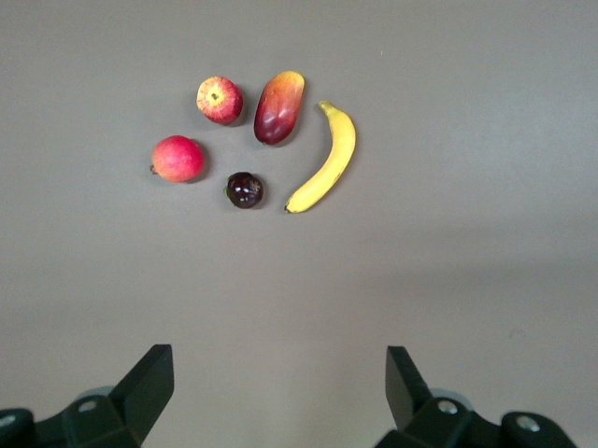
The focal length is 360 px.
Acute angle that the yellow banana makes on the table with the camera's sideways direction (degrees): 72
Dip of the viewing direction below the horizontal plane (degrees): 84
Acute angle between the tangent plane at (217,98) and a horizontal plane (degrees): 6
